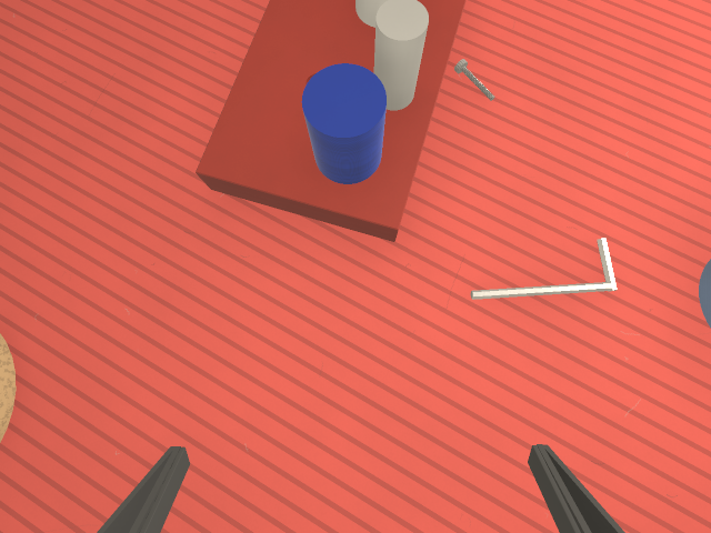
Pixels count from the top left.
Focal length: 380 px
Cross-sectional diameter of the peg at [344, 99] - 32 mm
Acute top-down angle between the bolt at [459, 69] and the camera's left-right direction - 52 deg
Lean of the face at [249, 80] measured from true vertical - 90 deg
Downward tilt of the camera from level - 77 deg
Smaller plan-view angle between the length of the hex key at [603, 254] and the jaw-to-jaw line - 3 deg
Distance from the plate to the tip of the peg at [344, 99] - 40 mm
